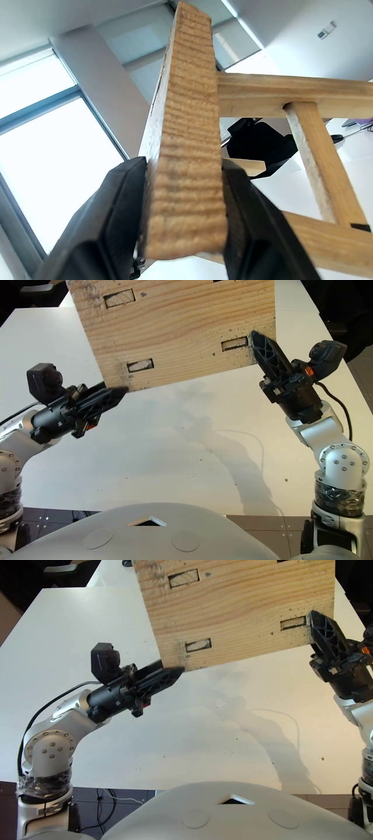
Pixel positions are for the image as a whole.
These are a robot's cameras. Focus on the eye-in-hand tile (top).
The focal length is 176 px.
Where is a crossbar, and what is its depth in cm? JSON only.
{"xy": [315, 157], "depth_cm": 12.4}
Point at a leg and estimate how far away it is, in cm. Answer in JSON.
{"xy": [291, 93], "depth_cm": 13.6}
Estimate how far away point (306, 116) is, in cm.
13.7
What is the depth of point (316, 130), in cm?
13.3
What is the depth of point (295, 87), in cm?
13.4
